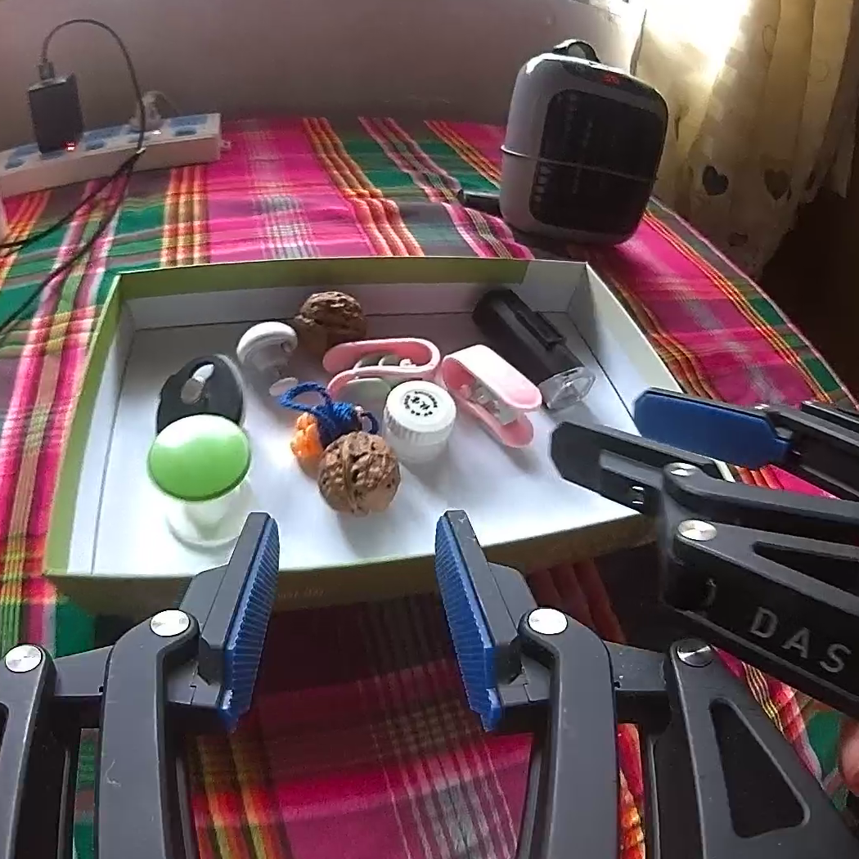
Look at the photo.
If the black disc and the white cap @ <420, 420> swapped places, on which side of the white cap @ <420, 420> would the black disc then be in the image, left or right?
right
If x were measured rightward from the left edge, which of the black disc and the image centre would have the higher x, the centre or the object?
the centre
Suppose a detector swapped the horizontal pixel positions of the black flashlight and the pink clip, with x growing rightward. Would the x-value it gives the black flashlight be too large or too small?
too small
